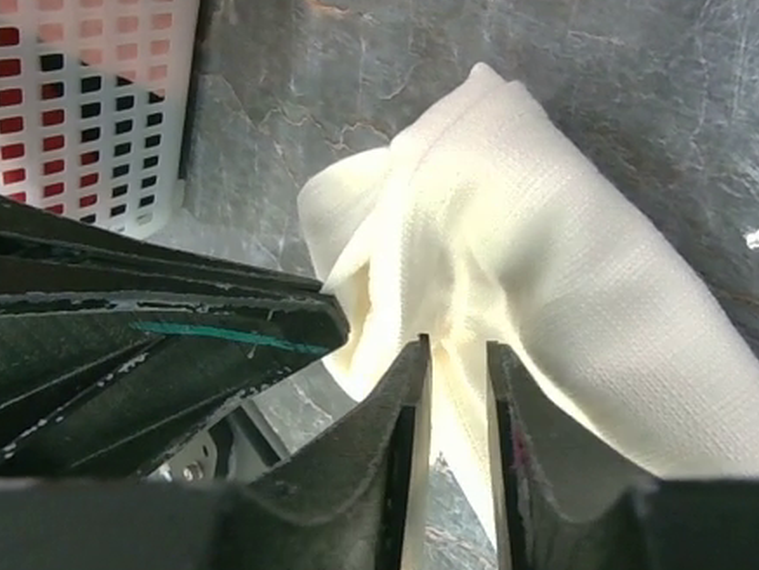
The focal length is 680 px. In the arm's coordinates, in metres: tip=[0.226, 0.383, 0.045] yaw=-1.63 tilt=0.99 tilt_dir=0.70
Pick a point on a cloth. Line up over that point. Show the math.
Cloth: at (473, 231)
Spot straight below the gripper: (465, 356)
Offset right in the image ≈ 0.006 m
Offset up in the image ≈ 0.028 m
Image right, in the arm's axes = (cos(yaw), sin(yaw)) = (cos(-1.63), sin(-1.63)) = (-0.059, -0.998)
Image up, in the arm's axes = (-sin(yaw), cos(yaw)) = (0.998, -0.059)
Move = offset right * image right + offset up * image up = 0.006 * (-0.059, -0.998) + 0.028 * (0.998, -0.059) = (0.028, -0.008) m
Goal = tip + move = (0.226, 0.383) + (0.028, -0.008) = (0.254, 0.375) m
Length of the move = sqrt(0.028^2 + (-0.008)^2) = 0.029 m
Lined up to begin with (within 0.02 m)? 0.029 >= 0.02, so no
